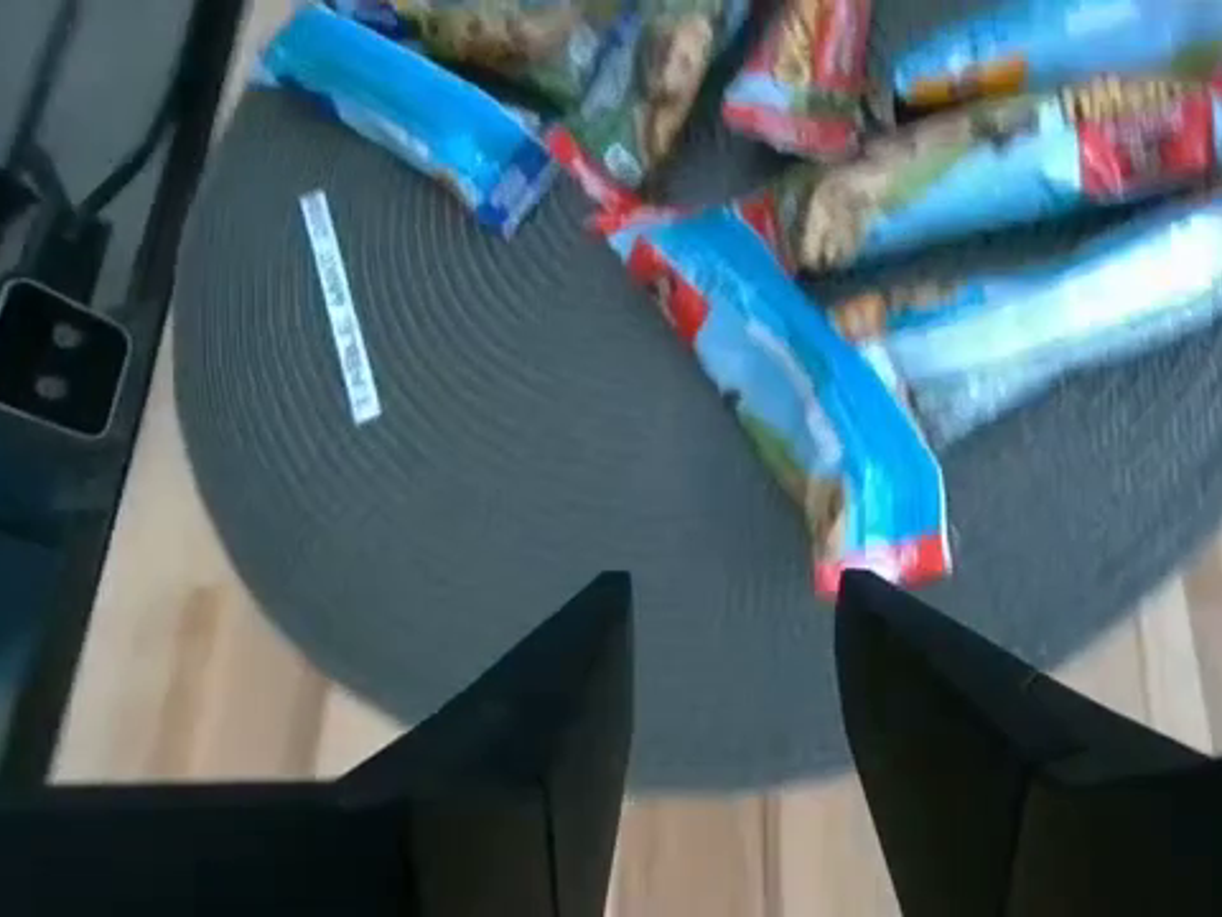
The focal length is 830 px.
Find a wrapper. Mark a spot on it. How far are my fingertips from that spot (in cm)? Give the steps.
Where the fingertips would meet: at (734, 601), depth ~ 10.9 cm
Wrapper: at (372, 85), depth ~ 28.0 cm
Forward = object depth - fingertip depth = 28.0 - 10.9 = 17.1 cm
Right of the fingertips ~ -10.7 cm
Down from the fingertips ~ -14.7 cm
Total distance = sqrt(forward**2 + right**2 + down**2) = sqrt(17.1**2 + (-10.7)**2 + (-14.7)**2) = 25.0 cm
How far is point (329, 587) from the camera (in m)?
0.244
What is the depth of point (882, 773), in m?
0.086
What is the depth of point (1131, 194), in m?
0.203
